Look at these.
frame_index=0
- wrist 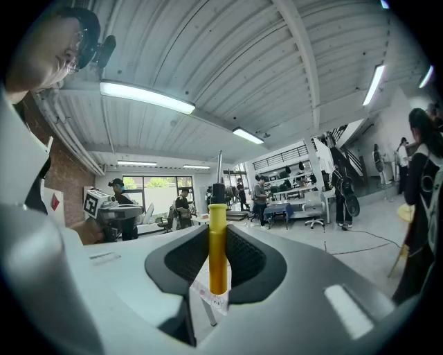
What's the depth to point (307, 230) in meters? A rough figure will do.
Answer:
1.9 metres
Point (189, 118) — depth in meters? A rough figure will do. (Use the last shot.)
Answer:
1.9 metres
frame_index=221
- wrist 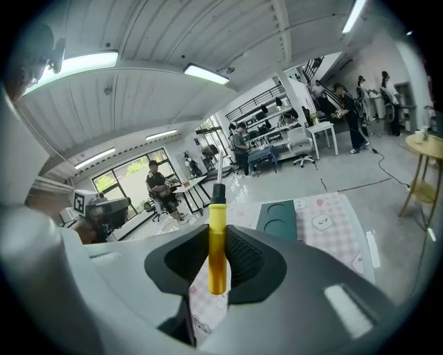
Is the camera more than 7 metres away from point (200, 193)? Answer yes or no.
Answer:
No
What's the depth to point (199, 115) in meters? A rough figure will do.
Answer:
3.9 metres
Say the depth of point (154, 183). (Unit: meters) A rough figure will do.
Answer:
2.1 metres
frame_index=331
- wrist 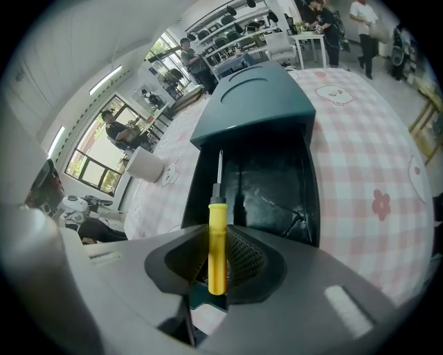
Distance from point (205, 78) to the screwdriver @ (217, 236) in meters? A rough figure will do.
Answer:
3.4 metres
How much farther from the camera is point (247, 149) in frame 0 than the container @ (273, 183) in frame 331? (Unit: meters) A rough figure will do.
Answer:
4.0 metres
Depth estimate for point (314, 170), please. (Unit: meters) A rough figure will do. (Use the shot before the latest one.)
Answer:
1.7 metres
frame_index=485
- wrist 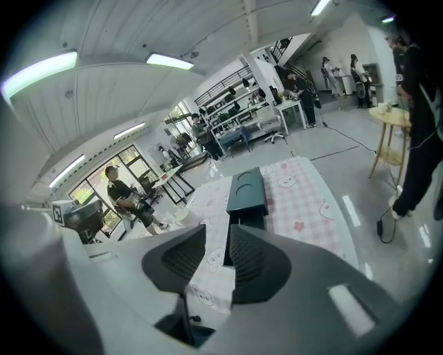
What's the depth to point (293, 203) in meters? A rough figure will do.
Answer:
0.3 metres
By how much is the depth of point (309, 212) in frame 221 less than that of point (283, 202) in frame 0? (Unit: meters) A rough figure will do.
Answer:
2.7 metres
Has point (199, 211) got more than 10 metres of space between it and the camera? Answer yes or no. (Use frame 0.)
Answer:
No
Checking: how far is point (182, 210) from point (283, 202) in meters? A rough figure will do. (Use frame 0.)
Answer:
3.1 metres
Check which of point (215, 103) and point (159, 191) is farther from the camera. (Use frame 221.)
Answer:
Point (215, 103)
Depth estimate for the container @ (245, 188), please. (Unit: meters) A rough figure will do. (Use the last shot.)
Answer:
0.4 metres
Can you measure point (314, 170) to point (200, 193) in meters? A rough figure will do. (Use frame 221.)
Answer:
3.3 metres
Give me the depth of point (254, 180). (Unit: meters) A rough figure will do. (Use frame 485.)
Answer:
0.5 metres
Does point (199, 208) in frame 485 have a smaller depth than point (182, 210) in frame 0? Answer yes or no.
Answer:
Yes
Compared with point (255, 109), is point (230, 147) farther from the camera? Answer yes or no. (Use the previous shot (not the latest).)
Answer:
Yes
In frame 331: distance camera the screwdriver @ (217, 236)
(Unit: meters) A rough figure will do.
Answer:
0.1 metres
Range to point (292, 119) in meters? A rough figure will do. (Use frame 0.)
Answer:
2.2 metres
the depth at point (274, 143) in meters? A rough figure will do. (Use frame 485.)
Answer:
2.3 metres
